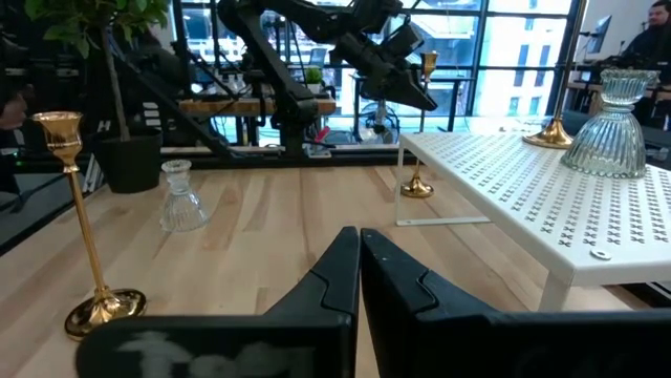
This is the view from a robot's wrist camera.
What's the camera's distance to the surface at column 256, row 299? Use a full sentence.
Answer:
Measured from the camera, the surface at column 256, row 299 is 35.1 centimeters away.
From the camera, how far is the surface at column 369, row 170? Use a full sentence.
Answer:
The distance from the camera to the surface at column 369, row 170 is 74.1 centimeters.
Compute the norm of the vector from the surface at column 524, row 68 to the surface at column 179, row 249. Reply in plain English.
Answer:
Straight-line distance, the surface at column 524, row 68 to the surface at column 179, row 249: 399.6 centimeters.
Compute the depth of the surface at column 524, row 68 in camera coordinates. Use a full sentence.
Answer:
The distance from the camera to the surface at column 524, row 68 is 350.2 centimeters.
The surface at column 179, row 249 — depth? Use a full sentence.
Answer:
From where the picture was taken, the surface at column 179, row 249 is about 43.7 centimeters away.
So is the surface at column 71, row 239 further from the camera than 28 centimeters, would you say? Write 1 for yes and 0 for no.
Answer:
1
